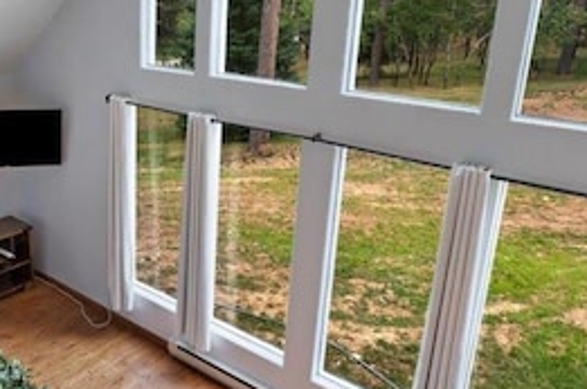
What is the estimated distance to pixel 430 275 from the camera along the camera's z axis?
4.05 meters

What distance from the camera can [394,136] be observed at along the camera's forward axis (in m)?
3.78

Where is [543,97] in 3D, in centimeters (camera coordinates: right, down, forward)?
(123, -52, 343)

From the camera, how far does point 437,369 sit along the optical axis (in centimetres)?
387

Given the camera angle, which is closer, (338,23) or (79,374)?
(338,23)

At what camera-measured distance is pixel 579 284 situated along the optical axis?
365 centimetres

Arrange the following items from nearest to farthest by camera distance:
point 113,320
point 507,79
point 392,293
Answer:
point 507,79
point 392,293
point 113,320

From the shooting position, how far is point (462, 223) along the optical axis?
3.59 meters

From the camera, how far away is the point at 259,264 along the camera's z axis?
15.4ft

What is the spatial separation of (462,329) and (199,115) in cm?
220

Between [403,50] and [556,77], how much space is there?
0.80 metres

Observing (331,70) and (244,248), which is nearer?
(331,70)

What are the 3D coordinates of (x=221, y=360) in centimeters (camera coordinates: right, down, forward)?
(-64, 135, 494)

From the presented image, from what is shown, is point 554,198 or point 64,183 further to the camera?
point 64,183

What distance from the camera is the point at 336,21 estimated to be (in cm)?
376

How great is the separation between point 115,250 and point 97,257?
47 cm

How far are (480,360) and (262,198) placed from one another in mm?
1724

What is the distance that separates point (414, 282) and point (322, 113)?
48.6 inches

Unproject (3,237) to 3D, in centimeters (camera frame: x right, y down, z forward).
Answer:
(-296, 44, 556)

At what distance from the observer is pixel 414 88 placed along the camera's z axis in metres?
3.74

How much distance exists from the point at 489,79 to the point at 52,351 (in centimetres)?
408

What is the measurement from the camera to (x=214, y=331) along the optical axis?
492cm

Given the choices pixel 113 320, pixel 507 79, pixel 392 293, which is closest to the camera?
pixel 507 79
